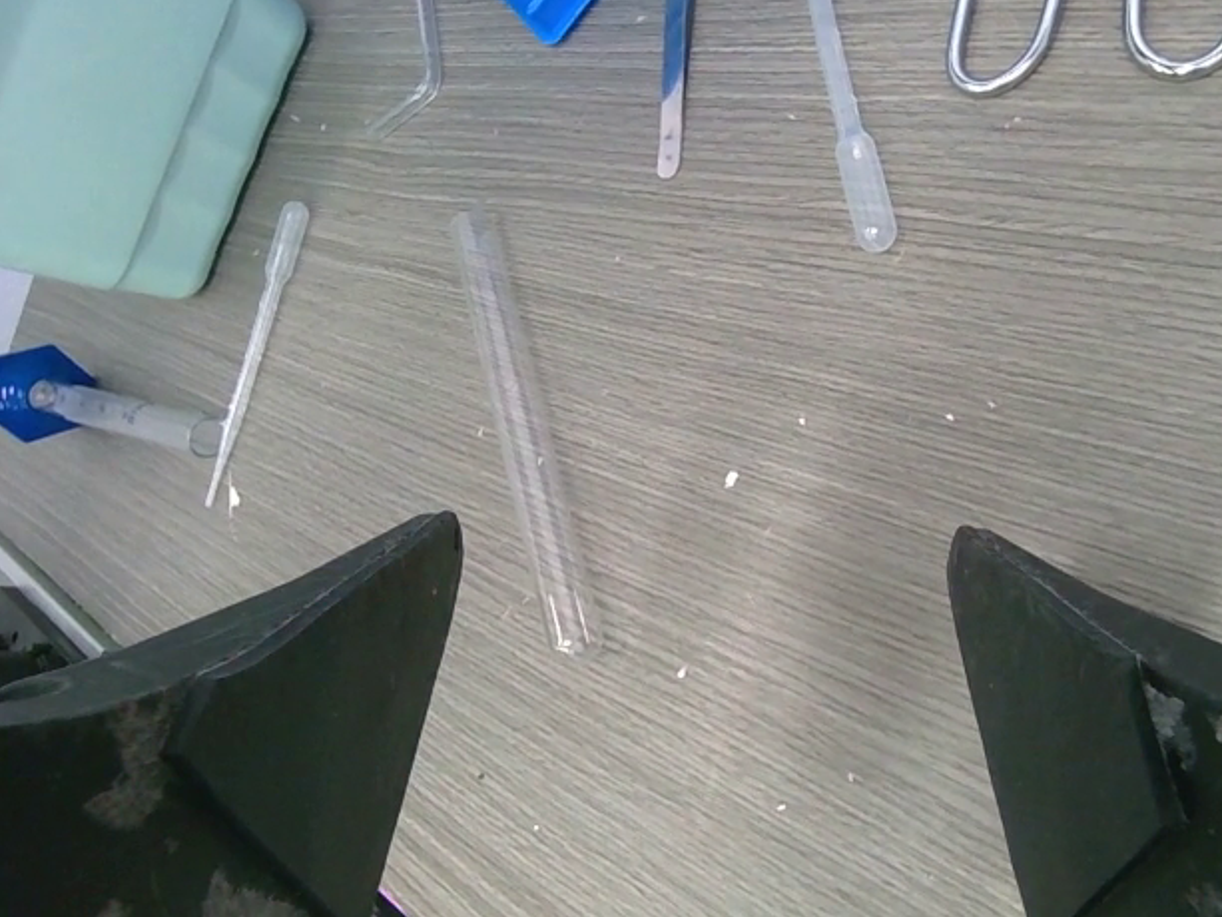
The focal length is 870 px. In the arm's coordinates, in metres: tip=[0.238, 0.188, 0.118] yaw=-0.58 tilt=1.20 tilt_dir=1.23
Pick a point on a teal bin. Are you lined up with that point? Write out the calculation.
Teal bin: pixel (84, 78)
Where the gripper would land if lowered vertically: (906, 588)
Gap right in the image ≈ -0.321 m
Gap up in the image ≈ 0.225 m
Image right, in the arm's axes = (cos(yaw), sin(yaw)) = (cos(-0.58), sin(-0.58)) = (0.836, -0.548)
Image up, in the arm's axes = (-sin(yaw), cos(yaw)) = (0.548, 0.836)
Move = gap right · image right + gap up · image up = -0.321 · (0.836, -0.548) + 0.225 · (0.548, 0.836) = (-0.145, 0.364) m
Goal = tip + move = (0.238, 0.188) + (-0.145, 0.364) = (0.093, 0.552) m
Length of the move = √((-0.145)² + 0.364²) = 0.392 m
Lined up (within 0.02 m)? 0.392 ≥ 0.02, so no
